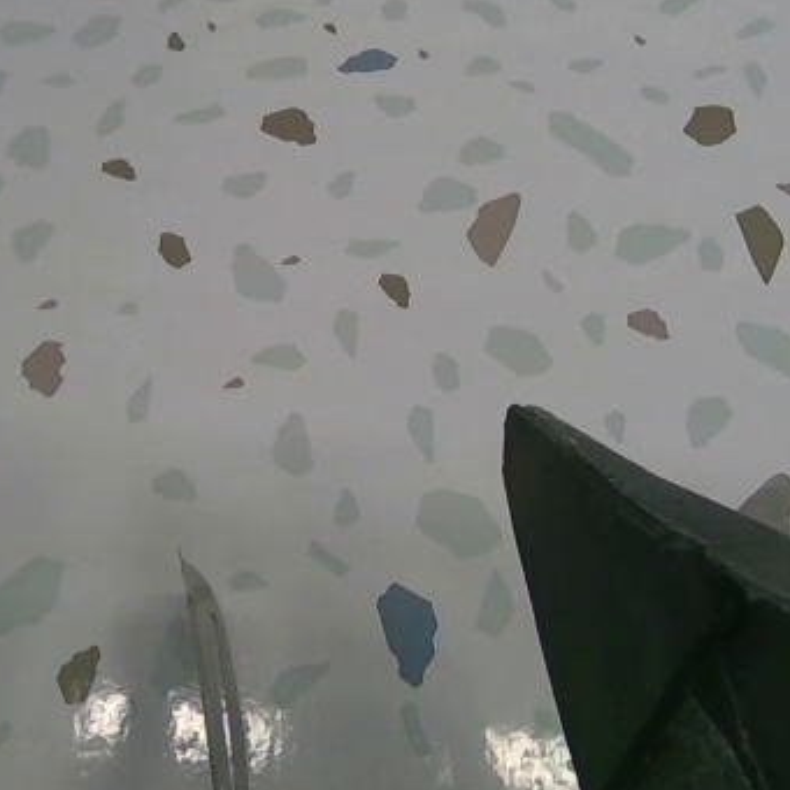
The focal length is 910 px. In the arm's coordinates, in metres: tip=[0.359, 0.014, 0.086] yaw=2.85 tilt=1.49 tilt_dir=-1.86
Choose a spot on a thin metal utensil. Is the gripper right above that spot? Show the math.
Thin metal utensil: at (214, 663)
Going straight down, the gripper lands at: (282, 584)
Offset right in the image ≈ -0.015 m
Offset up in the image ≈ -0.016 m
Image right, in the arm's axes = (cos(yaw), sin(yaw)) = (cos(2.85), sin(2.85)) = (-0.958, 0.287)
Image up, in the arm's axes = (-sin(yaw), cos(yaw)) = (-0.287, -0.958)
Move = offset right × image right + offset up × image up = -0.015 × (-0.958, 0.287) + (-0.016) × (-0.287, -0.958) = (0.019, 0.011) m
Target = tip + move = (0.359, 0.014) + (0.019, 0.011) = (0.378, 0.025) m
Length of the move = √(0.019² + 0.011²) = 0.022 m
Lined up (within 0.02 m)? 0.022 ≥ 0.02, so no
